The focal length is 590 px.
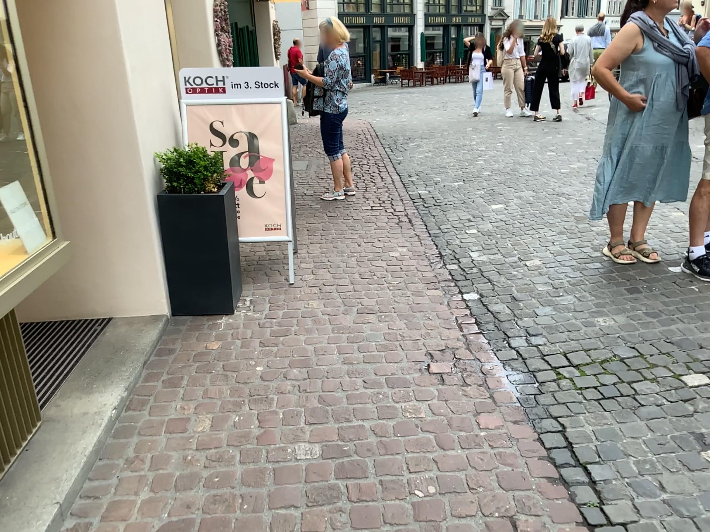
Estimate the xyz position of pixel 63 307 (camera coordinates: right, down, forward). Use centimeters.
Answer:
(-156, 23, 323)

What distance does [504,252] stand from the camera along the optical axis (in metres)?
4.21

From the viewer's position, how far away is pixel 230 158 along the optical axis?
12.3 feet

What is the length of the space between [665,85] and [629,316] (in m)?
1.32

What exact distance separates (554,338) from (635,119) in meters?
1.46

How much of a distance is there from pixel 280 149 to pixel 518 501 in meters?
2.53

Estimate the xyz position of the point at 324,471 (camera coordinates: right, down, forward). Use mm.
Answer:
(-87, 730, 2107)

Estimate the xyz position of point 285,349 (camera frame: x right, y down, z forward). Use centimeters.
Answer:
(-32, 42, 298)

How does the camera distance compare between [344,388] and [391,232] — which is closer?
[344,388]

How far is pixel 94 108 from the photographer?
291 centimetres

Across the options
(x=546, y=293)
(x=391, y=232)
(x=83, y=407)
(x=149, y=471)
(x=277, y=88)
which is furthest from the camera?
(x=391, y=232)

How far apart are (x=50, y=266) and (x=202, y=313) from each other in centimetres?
147

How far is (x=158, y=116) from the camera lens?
3.31m

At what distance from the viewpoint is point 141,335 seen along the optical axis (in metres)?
3.09

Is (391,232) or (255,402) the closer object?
(255,402)

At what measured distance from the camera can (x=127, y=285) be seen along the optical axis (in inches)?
127

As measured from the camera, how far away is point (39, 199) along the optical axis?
6.45 ft

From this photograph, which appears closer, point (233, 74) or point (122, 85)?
point (122, 85)

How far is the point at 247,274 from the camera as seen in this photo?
13.2 feet

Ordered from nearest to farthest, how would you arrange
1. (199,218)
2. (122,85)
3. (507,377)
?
1. (507,377)
2. (122,85)
3. (199,218)

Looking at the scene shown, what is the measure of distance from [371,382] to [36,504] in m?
1.37

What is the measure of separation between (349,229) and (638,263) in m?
2.19

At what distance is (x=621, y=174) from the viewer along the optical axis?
3.57m
